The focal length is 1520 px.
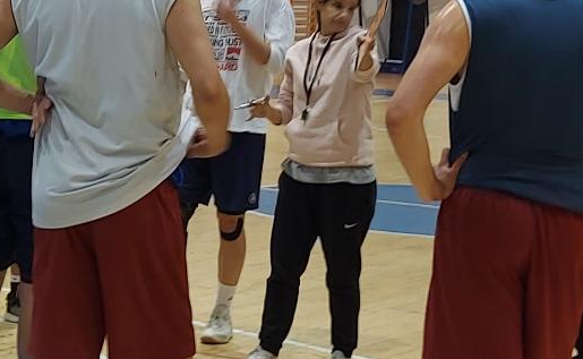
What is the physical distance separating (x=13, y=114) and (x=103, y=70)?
2.63ft

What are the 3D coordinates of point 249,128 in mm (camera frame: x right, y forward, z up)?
(-177, 6402, 214)

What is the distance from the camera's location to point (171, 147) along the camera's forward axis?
12.6 ft

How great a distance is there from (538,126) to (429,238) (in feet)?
21.7

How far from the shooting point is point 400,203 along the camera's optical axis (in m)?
11.8

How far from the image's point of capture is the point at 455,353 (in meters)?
3.61

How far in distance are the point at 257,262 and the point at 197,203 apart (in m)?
2.09

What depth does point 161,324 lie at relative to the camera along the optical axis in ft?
12.4

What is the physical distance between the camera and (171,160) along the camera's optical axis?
383 centimetres

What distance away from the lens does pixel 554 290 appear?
360cm

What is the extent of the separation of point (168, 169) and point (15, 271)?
11.3 feet

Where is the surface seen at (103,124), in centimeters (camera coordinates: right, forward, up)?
(-46, 372, 14)

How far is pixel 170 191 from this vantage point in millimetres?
3868

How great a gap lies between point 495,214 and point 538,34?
42 cm

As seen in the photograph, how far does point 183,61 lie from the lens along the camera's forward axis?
145 inches

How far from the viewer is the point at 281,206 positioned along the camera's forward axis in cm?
610

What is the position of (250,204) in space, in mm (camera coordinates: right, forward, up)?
(-177, 6582, -108)
